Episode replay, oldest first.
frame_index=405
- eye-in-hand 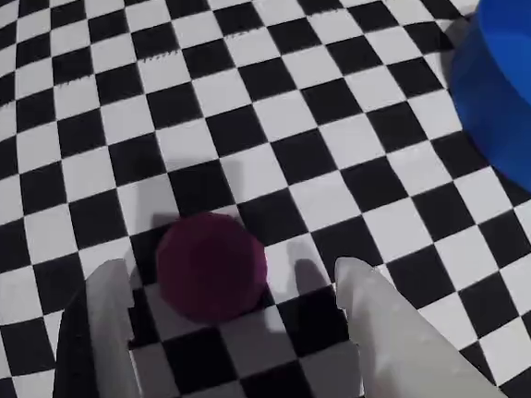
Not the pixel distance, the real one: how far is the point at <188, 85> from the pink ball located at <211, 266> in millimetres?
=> 94 millimeters.
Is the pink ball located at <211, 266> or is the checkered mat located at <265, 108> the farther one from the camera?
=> The checkered mat.
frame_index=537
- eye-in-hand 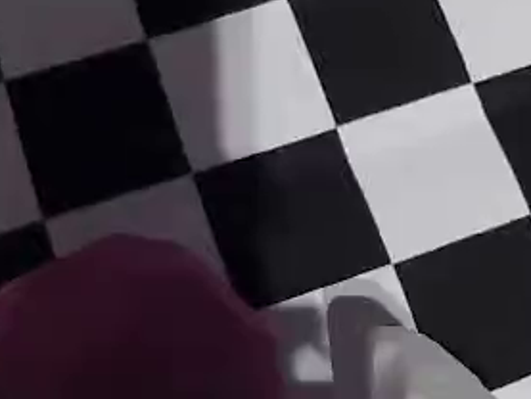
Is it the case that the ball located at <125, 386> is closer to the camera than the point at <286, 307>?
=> Yes.
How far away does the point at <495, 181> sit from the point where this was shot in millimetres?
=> 139 millimeters.
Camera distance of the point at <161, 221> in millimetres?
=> 136 millimeters.
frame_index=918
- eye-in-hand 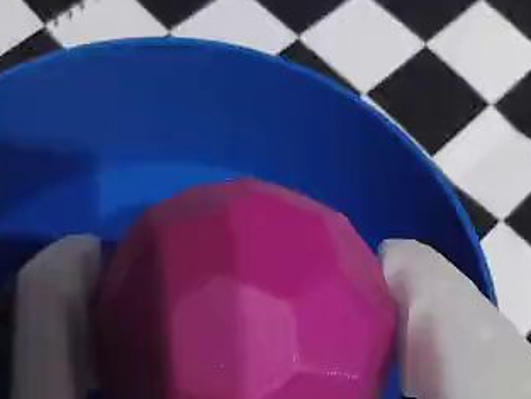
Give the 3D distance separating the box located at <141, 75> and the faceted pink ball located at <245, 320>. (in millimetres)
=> 72 millimeters.
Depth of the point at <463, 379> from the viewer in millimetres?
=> 90 millimeters.
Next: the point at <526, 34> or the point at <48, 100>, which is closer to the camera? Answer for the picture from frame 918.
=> The point at <48, 100>.
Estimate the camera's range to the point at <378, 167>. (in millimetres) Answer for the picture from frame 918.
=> 154 millimeters.
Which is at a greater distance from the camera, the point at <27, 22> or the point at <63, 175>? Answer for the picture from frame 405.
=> The point at <27, 22>.
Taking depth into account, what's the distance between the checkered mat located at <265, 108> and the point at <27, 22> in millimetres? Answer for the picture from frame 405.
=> 145 millimeters.
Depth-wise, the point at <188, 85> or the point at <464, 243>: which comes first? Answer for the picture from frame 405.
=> The point at <464, 243>.
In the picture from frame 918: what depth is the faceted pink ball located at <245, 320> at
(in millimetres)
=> 97 millimeters.
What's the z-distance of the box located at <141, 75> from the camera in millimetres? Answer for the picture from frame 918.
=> 158 millimeters.
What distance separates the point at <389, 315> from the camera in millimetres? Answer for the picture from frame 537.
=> 133 millimeters.
